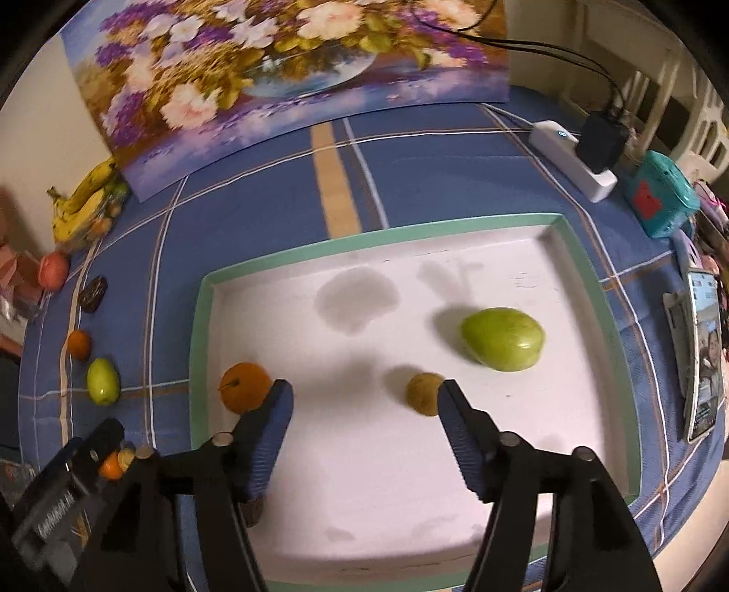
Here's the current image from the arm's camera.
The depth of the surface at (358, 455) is 15.5 centimeters.
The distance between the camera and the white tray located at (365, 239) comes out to 18.7 centimeters.
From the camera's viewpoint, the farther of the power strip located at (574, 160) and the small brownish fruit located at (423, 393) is the power strip.
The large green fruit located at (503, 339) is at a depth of 13.9 centimeters.
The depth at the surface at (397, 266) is 20.1 centimeters.
